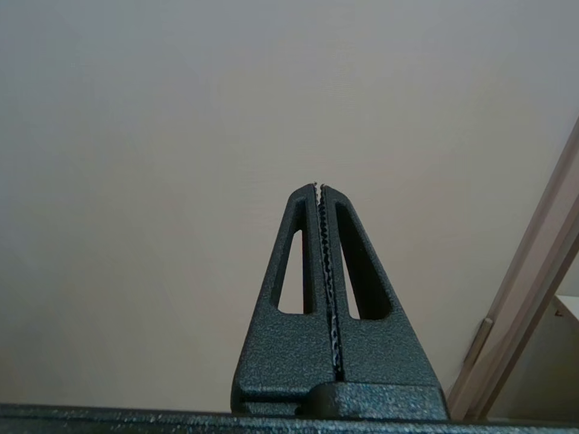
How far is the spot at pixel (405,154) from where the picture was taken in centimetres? Relative to the camera, the spot at pixel (405,154) sits at a depth of 52.3 cm.
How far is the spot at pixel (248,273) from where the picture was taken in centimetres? Relative to the camera, the spot at pixel (248,273) sits at a depth of 61.6 cm.
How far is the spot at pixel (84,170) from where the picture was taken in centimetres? Relative to the camera, the spot at pixel (84,170) sits at a depth of 53.0 cm.
